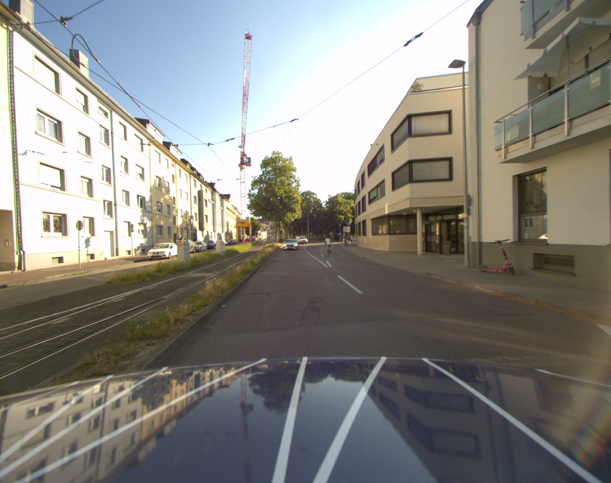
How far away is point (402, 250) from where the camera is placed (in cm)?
1994

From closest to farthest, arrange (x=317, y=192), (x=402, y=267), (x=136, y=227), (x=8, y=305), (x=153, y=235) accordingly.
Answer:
(x=8, y=305)
(x=402, y=267)
(x=136, y=227)
(x=153, y=235)
(x=317, y=192)

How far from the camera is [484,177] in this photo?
9322mm

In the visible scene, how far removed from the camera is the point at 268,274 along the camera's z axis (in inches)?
432

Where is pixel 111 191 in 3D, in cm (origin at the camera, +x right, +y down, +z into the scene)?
(-1676, -429, 2006)

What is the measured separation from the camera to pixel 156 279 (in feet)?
32.2

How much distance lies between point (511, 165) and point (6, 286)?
20.1 m

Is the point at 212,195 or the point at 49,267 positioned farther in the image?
the point at 212,195

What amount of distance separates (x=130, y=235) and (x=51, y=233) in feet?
26.7

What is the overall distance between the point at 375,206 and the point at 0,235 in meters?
25.7

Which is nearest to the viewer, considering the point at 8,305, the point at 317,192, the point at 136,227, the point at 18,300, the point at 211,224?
the point at 8,305

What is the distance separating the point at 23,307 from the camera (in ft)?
21.2

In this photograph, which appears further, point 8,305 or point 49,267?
point 49,267

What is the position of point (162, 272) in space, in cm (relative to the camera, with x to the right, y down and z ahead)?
(-670, 143, 1089)

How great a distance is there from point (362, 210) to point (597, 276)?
25.9m

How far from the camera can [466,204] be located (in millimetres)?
9730

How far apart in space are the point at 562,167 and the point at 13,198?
23251mm

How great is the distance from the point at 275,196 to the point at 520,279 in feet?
117

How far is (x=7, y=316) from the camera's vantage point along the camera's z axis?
17.4 ft

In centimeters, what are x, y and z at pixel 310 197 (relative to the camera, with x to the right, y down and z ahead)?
(148, -1379, 7322)

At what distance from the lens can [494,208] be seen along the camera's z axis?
29.2ft

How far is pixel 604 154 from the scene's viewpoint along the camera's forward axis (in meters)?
5.75

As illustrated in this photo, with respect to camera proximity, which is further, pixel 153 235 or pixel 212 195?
pixel 212 195
